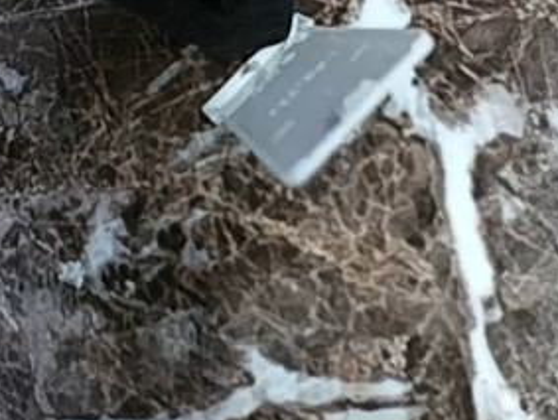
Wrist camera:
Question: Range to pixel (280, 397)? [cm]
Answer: 12.1 cm

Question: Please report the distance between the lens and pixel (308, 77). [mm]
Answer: 122 mm

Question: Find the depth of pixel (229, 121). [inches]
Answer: 5.0 in

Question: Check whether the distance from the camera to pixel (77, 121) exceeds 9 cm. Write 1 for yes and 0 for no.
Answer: 1

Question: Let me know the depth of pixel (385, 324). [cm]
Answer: 11.9 cm

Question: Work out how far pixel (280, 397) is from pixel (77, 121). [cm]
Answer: 6.9 cm

